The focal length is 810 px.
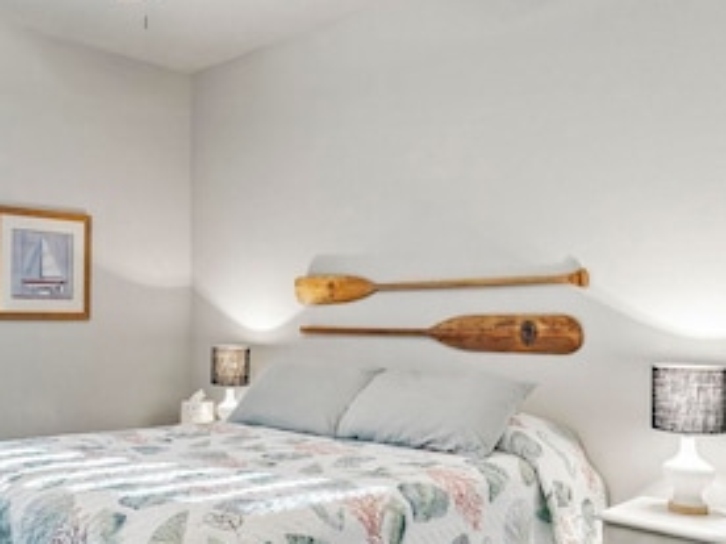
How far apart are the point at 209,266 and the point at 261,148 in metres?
0.77

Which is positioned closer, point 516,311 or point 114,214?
point 516,311

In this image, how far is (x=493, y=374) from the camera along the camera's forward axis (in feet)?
11.5

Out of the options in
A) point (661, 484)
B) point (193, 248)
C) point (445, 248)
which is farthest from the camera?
point (193, 248)

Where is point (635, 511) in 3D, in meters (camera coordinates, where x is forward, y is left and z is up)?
(2.76, -0.85, -0.78)

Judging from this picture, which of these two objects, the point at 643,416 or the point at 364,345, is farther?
the point at 364,345

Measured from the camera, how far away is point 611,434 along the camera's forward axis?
3209mm

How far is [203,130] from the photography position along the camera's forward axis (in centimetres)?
479

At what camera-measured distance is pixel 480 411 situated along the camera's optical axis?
299cm

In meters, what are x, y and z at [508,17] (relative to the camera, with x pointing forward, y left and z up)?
(3.59, -0.57, 1.05)

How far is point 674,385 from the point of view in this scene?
271cm

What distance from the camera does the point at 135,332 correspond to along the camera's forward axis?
444cm

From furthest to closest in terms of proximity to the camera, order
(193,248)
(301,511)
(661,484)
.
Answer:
(193,248) → (661,484) → (301,511)

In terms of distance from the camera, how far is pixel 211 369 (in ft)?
14.6

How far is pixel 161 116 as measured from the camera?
4.68 metres

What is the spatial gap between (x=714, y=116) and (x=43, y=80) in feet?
9.94

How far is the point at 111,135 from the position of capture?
14.4 feet

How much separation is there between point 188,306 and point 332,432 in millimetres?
1812

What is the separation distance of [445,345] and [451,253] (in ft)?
1.34

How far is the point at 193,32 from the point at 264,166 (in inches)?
31.5

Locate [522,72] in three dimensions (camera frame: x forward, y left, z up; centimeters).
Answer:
(354, -61, 81)

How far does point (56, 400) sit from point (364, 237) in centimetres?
180

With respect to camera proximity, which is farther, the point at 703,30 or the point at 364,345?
the point at 364,345
